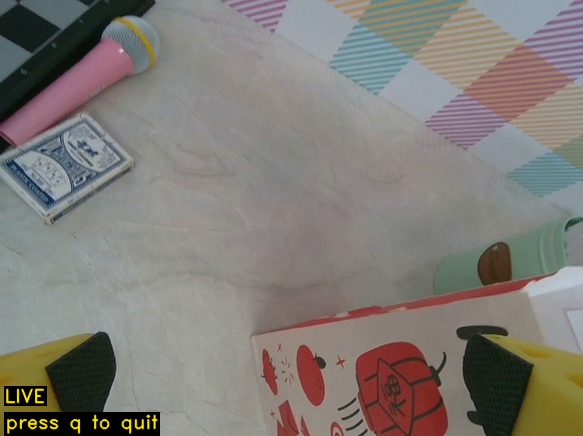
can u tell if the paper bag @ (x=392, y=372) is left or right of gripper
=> right
